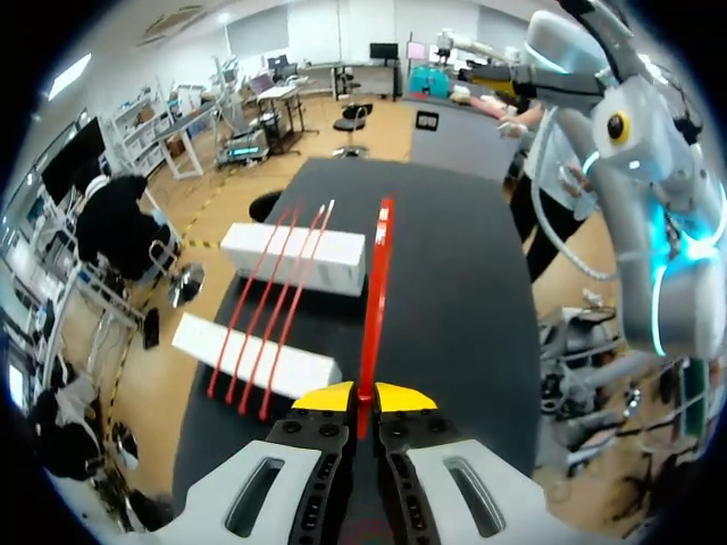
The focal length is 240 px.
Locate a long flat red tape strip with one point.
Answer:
[375,284]

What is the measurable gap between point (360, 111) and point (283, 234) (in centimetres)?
184.7

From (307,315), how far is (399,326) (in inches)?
6.86

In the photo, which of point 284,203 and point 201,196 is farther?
point 201,196

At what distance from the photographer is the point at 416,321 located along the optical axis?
1.451 ft

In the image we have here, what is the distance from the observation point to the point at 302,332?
426 mm

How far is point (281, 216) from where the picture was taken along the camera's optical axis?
60.0 centimetres

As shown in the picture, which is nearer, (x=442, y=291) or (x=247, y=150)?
(x=442, y=291)

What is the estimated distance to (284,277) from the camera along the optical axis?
45.4 centimetres

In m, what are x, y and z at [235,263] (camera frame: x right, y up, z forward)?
(-0.277, 0.035, 0.447)

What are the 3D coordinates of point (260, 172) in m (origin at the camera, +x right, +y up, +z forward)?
(-1.129, 1.141, 2.153)

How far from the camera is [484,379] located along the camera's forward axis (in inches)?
14.83

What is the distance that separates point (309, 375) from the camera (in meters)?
0.282

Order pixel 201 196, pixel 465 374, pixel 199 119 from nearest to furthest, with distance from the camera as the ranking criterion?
1. pixel 465 374
2. pixel 201 196
3. pixel 199 119

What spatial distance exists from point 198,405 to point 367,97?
16.869 ft

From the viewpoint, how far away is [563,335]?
0.805 metres

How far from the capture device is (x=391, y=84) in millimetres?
3350
